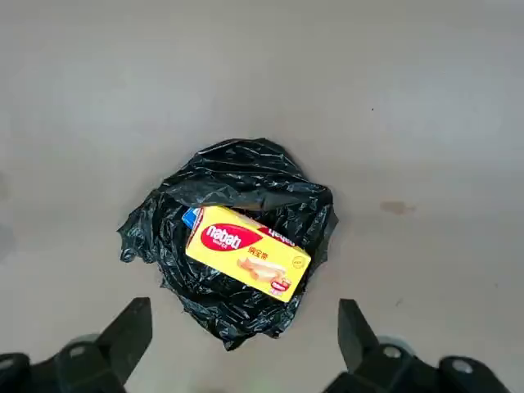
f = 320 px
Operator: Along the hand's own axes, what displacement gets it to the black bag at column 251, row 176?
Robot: Left: 2.0 cm, up: 4.2 cm and forward: 42.0 cm.
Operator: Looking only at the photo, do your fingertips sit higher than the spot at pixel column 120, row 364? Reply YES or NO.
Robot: YES.
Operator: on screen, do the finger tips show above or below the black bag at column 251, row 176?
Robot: Below.
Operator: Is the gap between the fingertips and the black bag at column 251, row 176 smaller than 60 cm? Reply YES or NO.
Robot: YES.
